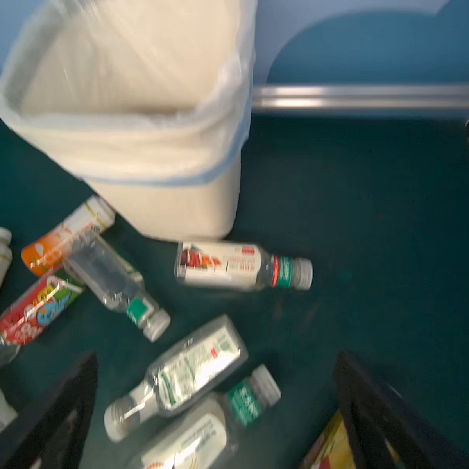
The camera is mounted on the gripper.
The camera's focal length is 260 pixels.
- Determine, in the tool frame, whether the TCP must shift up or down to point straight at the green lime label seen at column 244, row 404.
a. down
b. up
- a
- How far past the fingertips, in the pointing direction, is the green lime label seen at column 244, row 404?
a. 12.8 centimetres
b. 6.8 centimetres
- a
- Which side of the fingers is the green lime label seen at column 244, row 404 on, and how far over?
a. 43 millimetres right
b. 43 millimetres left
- a
